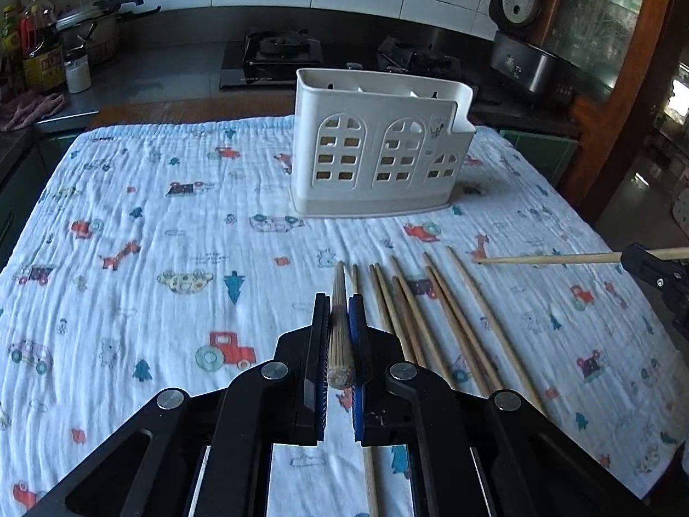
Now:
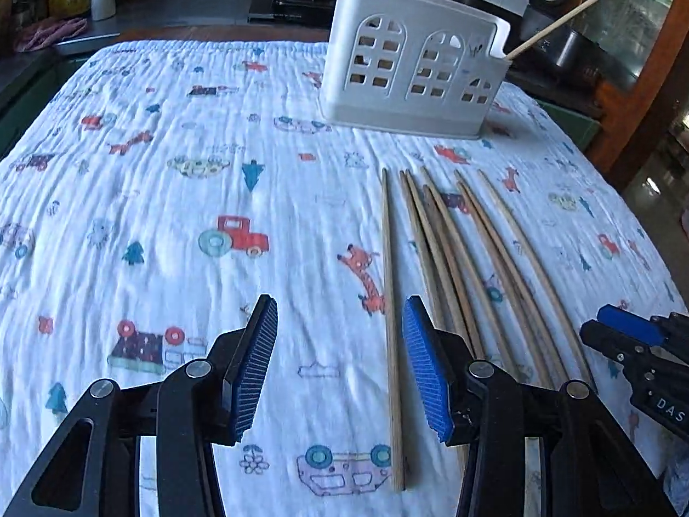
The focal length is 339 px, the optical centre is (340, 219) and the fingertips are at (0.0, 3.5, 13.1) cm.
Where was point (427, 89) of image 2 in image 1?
[392, 175]
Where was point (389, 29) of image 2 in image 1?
[349, 126]
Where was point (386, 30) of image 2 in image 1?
[345, 128]
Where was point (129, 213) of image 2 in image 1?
[131, 332]
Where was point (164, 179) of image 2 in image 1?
[156, 296]
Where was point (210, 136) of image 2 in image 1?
[192, 244]
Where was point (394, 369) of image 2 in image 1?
[369, 453]
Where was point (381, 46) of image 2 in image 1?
[343, 143]
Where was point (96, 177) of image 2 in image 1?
[95, 295]
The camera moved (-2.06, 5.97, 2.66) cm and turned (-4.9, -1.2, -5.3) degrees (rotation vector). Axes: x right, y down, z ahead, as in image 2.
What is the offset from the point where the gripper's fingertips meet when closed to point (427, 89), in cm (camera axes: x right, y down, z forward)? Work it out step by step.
In image 1: (392, 175)
Lens distortion: too large to triangulate
Estimated depth ≈ 31.1 cm
Right of the camera ≈ 8.7 cm
Down from the camera ≈ -12.8 cm
Offset = (right, down, depth) - fingertips = (8.7, -12.8, 31.1) - (0.0, 3.5, 13.1) = (8.7, -16.3, 18.0) cm
Between the fingers? no
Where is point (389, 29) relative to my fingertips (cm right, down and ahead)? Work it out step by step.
In image 1: (349, 126)
Lens distortion: too large to triangulate
Estimated depth ≈ 26.0 cm
Right of the camera ≈ 4.3 cm
Down from the camera ≈ -16.5 cm
Offset = (right, down, depth) - fingertips = (4.3, -16.5, 26.0) - (0.0, 3.5, 13.1) = (4.3, -20.0, 12.9) cm
Between the fingers? no
